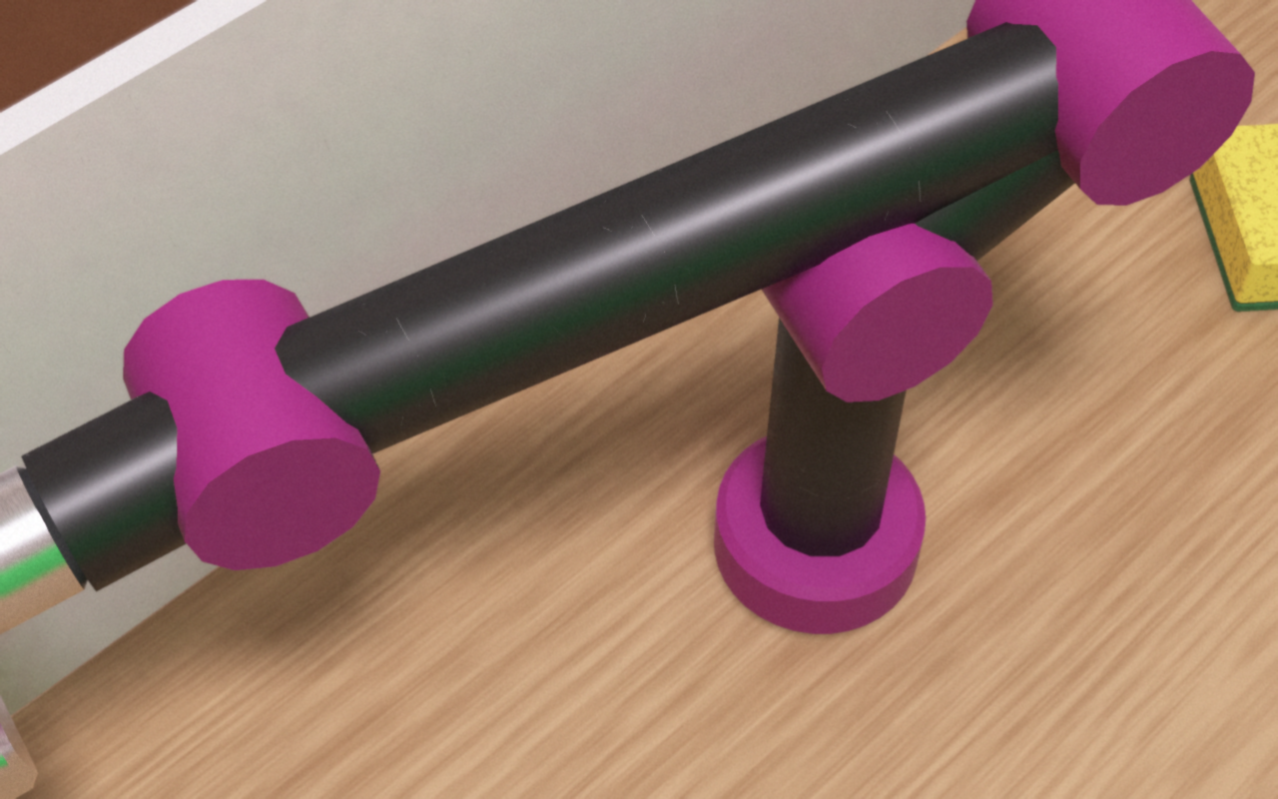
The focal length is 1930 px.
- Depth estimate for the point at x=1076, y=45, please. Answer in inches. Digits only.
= 24.6
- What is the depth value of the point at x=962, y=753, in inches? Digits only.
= 30.7
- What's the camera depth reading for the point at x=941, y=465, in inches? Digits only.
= 34.0
